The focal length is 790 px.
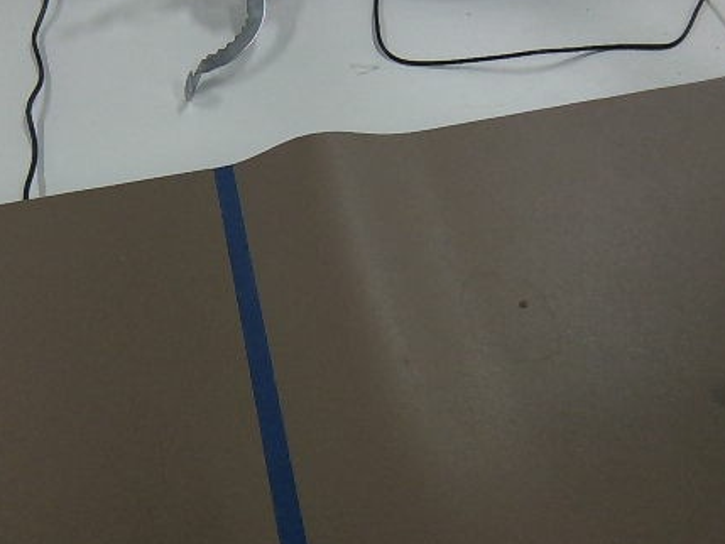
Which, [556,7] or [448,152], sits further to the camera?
[556,7]

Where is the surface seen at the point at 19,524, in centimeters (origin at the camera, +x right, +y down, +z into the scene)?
(-13.3, 9.8, 29.9)

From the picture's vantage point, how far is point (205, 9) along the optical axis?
64.7cm

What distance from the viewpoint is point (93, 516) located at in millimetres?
301

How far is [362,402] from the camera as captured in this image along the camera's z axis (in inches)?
12.93

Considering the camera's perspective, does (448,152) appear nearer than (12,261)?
No

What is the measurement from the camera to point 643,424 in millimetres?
323

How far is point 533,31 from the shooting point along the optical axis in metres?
0.631

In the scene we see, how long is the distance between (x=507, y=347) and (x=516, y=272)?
0.040 metres

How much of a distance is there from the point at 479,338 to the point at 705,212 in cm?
13.6

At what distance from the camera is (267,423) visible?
1.059ft

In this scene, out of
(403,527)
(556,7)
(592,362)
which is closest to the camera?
(403,527)

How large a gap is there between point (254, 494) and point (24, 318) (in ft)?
0.450

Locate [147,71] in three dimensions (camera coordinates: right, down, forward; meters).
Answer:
(-0.165, -0.154, 0.605)

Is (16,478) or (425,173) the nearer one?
(16,478)

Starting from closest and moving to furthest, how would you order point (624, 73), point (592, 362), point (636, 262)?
point (592, 362) < point (636, 262) < point (624, 73)

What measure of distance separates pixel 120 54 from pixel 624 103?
0.386 meters

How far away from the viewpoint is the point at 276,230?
0.381 meters

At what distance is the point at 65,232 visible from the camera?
1.250 feet

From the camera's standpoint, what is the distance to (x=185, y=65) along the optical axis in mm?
609

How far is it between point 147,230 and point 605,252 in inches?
8.64

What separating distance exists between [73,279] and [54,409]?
0.067 meters

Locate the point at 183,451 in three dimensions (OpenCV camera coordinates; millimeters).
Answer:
(-73, 73, 316)
